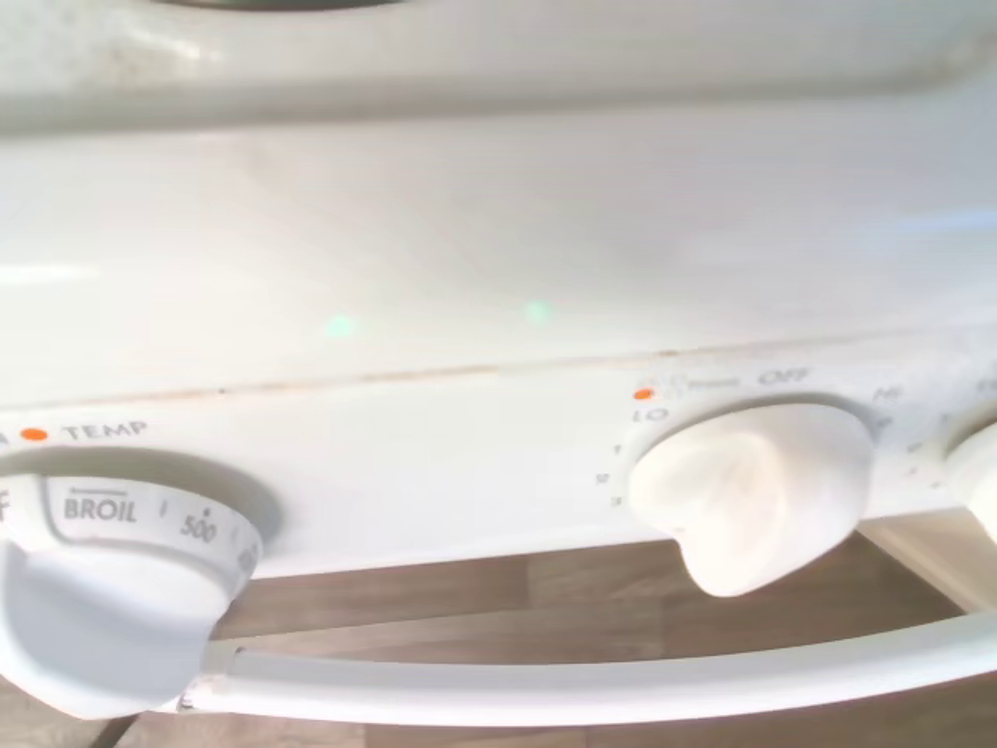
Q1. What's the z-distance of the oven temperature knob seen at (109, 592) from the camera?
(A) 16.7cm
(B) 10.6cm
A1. A

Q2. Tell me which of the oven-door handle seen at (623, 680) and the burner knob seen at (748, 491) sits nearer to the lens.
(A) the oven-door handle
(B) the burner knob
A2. B

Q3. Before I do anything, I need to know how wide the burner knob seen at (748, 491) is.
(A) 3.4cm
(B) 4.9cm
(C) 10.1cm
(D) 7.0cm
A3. B

